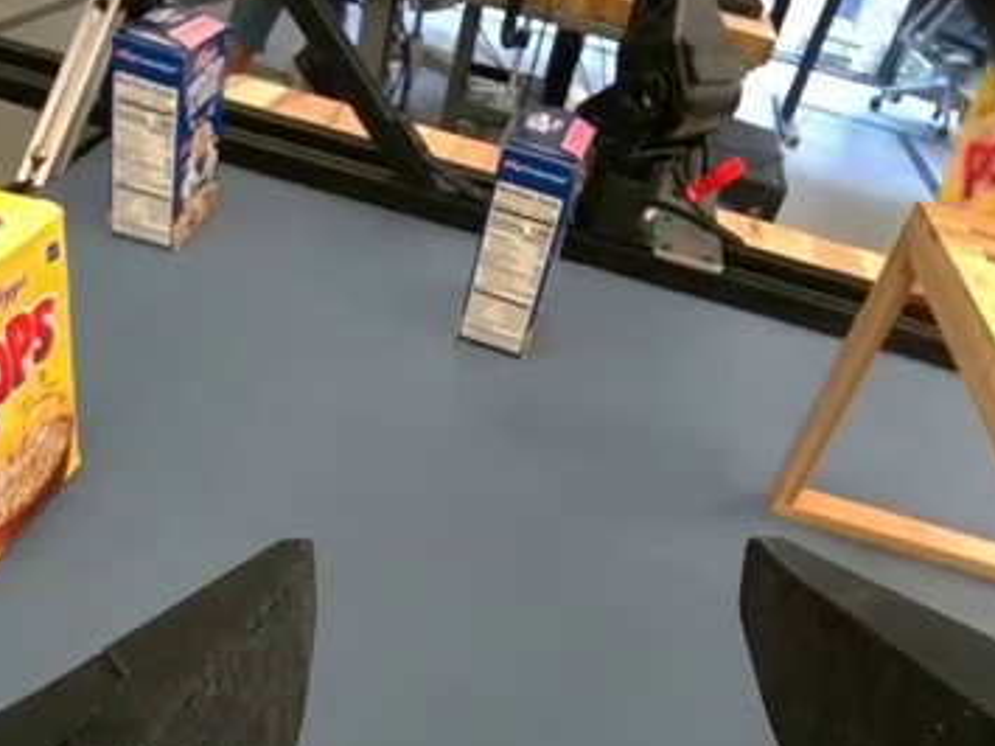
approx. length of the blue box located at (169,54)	12.6cm
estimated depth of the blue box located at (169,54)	46.8cm
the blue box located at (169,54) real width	6.4cm
